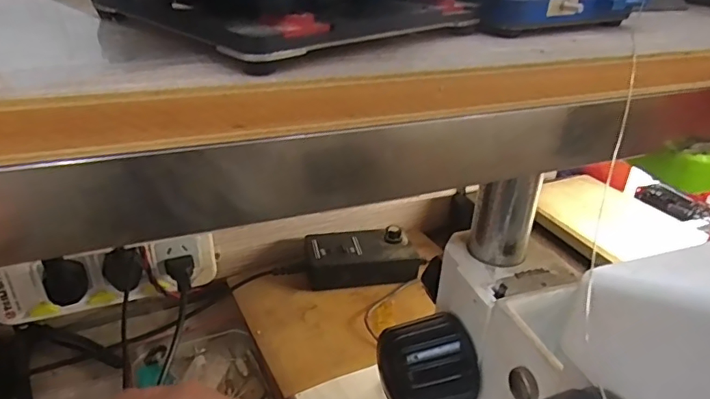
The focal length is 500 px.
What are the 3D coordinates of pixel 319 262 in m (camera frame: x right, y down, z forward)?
(-0.035, 0.061, 0.492)

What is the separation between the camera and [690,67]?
0.212 m

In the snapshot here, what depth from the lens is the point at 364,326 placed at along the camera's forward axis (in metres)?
0.446

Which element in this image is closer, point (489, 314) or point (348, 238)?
point (489, 314)

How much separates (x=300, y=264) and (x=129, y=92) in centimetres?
37.3

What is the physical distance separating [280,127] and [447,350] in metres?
0.164

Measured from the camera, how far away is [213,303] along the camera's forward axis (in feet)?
1.632

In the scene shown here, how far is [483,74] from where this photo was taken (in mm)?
172

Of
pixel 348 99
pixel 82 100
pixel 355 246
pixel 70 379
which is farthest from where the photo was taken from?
pixel 355 246

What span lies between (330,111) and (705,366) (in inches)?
4.64

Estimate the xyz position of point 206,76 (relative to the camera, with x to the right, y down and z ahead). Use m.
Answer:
(-0.043, -0.036, 0.147)

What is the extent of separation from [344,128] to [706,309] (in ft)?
0.352

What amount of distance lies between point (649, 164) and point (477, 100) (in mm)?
138

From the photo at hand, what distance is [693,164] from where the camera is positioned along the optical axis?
237mm

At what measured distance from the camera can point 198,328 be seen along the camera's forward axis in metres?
0.474

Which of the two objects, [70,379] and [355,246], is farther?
[355,246]

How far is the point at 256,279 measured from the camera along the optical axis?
1.643 feet

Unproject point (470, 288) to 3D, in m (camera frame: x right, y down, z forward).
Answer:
(0.061, 0.047, 0.263)

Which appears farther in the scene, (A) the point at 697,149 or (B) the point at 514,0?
(A) the point at 697,149

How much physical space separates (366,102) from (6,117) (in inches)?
3.84

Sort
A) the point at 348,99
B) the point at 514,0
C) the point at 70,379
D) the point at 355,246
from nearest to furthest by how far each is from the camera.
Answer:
the point at 348,99, the point at 514,0, the point at 70,379, the point at 355,246

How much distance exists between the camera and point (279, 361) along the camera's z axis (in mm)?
412

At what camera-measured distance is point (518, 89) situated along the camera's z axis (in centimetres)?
18.1
